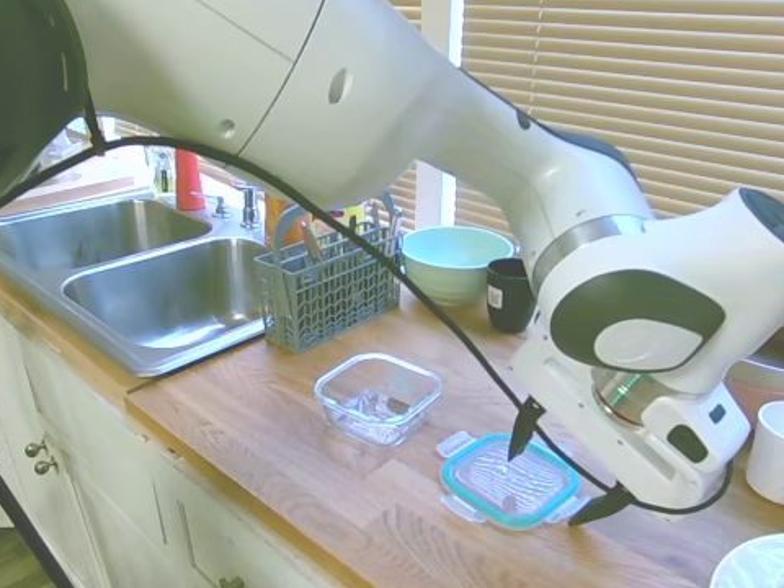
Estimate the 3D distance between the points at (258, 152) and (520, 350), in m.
0.37
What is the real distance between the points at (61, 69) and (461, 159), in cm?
26.5
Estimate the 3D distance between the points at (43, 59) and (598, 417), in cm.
47.0
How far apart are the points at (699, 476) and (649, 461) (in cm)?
4.5
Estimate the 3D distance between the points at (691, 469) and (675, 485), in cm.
3.1
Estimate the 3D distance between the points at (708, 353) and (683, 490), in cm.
13.1
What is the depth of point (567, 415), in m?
0.56
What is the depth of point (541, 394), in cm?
57.9
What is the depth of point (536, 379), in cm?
57.7
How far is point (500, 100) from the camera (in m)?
0.41
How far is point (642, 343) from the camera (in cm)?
39.4
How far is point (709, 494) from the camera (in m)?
0.48
